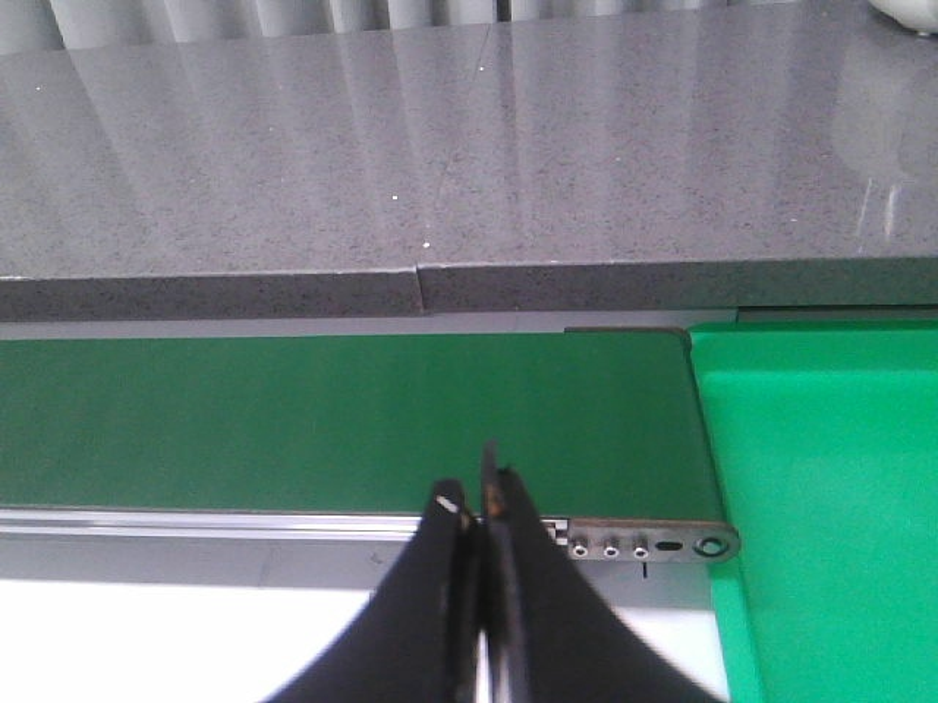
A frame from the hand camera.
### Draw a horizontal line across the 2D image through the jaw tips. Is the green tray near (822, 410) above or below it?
above

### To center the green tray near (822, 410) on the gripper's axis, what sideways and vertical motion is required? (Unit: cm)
23.6cm right and 14.9cm down

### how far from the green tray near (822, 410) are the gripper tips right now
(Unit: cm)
44.3cm

